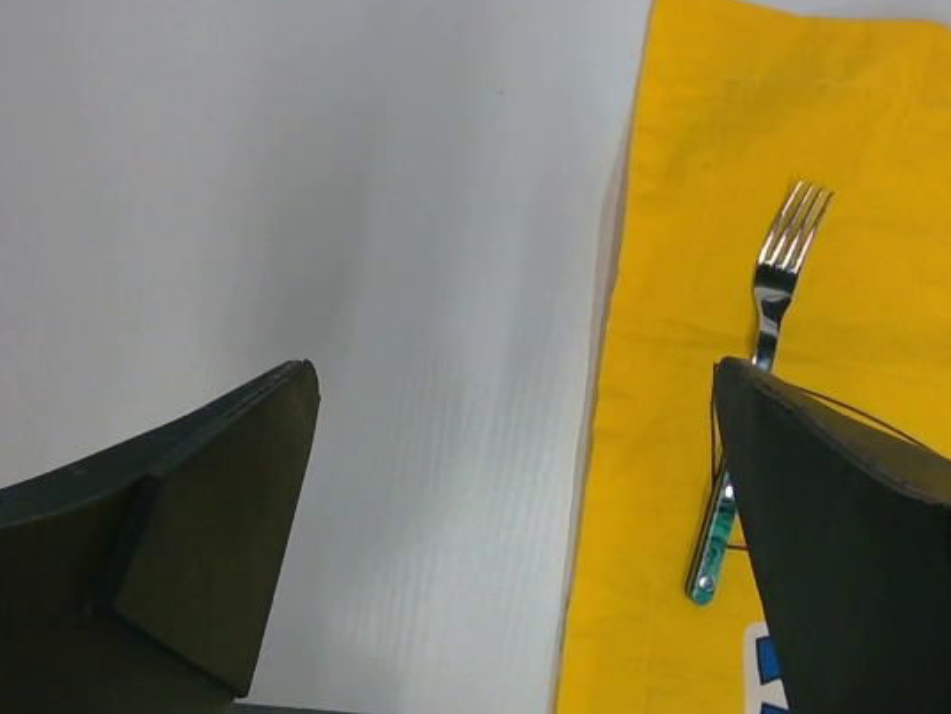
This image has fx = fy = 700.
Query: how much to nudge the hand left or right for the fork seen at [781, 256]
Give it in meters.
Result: 0.137 meters to the right.
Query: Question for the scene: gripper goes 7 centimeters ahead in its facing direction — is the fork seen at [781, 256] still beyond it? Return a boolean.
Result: True
